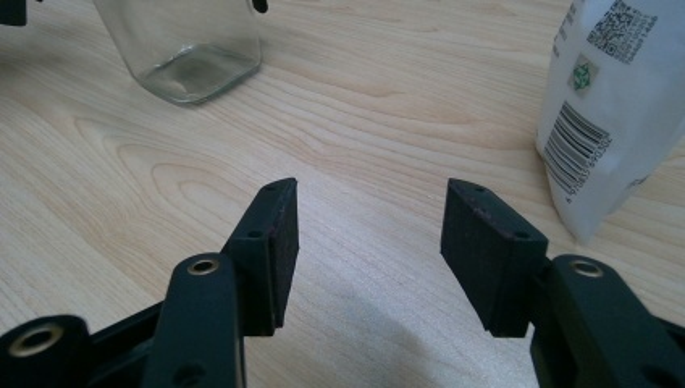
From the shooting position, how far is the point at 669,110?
0.350 ft

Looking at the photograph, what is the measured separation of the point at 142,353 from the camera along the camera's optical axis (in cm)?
6.3

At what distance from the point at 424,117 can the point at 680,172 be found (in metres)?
0.130

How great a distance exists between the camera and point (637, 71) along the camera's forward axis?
4.33 inches

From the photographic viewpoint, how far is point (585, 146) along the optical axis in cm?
13.4

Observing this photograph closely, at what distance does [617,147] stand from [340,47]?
0.195m

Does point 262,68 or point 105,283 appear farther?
point 262,68

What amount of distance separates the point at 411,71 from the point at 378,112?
52 millimetres

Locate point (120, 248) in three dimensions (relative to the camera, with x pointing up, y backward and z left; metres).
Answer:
(-0.023, -0.150, 0.095)

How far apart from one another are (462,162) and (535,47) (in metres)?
0.147

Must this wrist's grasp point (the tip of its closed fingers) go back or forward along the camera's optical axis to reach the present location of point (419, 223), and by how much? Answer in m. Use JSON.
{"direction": "forward", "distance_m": 0.044}

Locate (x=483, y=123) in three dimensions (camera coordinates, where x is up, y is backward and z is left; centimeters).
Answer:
(4.1, -20.3, -8.2)

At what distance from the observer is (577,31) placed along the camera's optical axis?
0.435 ft

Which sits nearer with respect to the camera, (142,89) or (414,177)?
(414,177)

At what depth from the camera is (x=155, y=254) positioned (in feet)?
0.485

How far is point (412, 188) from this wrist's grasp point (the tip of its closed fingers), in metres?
0.064

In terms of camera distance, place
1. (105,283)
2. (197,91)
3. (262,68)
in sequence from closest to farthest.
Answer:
(105,283)
(197,91)
(262,68)

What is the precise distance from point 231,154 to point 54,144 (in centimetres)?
10.3

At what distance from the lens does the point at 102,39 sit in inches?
10.98

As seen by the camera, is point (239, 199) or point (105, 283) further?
point (239, 199)

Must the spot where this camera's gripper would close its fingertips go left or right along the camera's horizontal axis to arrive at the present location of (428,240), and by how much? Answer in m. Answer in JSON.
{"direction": "right", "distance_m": 0.029}

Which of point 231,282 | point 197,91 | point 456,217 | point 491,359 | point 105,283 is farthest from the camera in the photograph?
point 197,91

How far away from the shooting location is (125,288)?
0.138 meters

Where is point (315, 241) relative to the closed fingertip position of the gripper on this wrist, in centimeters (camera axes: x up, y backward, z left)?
(-1.4, -3.9, 2.0)

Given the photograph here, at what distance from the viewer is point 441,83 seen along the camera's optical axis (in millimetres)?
231

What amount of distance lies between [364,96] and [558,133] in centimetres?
11.3

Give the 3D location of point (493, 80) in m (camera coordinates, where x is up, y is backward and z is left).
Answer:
(0.075, -0.232, -0.101)
